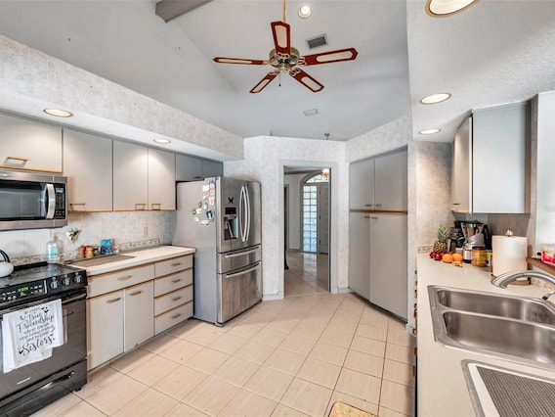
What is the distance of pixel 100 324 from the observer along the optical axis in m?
2.05

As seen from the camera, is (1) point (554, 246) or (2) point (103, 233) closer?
(1) point (554, 246)

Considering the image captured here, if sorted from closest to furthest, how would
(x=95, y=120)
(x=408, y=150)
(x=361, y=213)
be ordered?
(x=95, y=120)
(x=408, y=150)
(x=361, y=213)

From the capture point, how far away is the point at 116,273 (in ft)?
7.16

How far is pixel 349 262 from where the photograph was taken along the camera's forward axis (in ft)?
13.2

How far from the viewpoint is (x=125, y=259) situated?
93.0 inches

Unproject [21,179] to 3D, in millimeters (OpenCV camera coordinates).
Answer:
(-1864, -210, 1758)

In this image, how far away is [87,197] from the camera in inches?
87.8

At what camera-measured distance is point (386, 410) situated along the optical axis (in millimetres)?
1758

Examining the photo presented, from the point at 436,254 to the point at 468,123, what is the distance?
122 centimetres

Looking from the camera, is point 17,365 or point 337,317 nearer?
point 17,365

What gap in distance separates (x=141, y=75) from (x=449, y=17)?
305cm

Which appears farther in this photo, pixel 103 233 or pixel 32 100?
pixel 103 233

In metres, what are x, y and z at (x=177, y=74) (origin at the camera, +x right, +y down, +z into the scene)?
(-1.26, -1.67, 3.11)

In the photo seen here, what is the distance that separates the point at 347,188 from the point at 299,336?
225 centimetres

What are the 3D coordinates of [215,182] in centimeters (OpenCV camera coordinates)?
(-74, -30, 295)

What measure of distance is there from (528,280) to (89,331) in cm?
319

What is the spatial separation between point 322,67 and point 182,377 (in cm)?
345

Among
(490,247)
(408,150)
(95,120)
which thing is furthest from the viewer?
(408,150)

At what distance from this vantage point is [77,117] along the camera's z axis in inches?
75.6

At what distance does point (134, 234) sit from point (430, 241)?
11.0 ft

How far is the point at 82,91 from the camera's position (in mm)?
1806

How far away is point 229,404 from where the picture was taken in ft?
5.85
